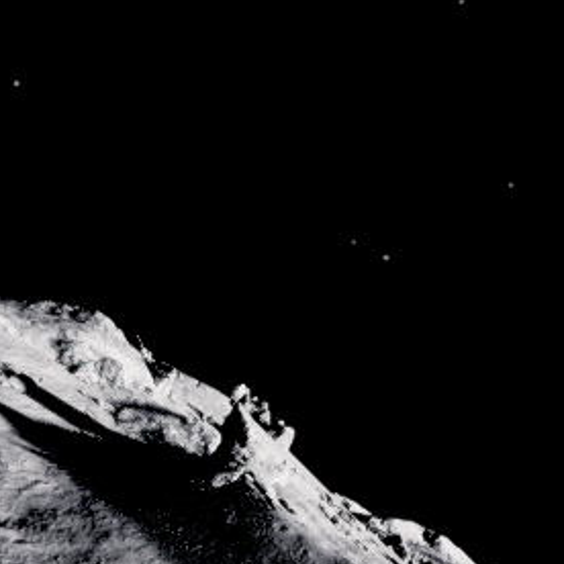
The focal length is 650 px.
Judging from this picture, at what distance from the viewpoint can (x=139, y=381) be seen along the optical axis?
46179 mm

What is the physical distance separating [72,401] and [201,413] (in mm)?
20765

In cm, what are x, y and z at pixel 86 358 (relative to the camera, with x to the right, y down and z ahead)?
(-1342, 542, 4272)

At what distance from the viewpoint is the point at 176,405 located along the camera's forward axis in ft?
167

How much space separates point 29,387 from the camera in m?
31.4

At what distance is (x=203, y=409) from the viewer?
56.7 metres

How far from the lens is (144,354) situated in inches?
2080

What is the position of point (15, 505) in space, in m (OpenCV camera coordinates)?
(-7.79, 6.64, 17.57)

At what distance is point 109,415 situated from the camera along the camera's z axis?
120 feet

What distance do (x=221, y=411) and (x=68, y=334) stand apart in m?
21.9

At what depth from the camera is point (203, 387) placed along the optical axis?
2778 inches

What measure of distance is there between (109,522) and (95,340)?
28.8m

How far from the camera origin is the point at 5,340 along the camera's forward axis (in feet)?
126

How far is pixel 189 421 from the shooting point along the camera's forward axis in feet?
133

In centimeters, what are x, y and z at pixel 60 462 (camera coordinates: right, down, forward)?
(-847, 702, 2337)
